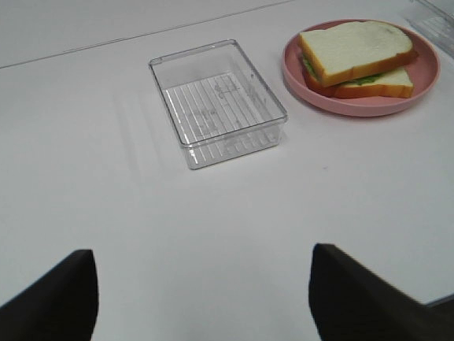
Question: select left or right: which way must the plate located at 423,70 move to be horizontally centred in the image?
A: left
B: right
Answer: A

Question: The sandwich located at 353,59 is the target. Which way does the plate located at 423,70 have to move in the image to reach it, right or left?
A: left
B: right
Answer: A

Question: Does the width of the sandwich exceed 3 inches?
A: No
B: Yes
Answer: B

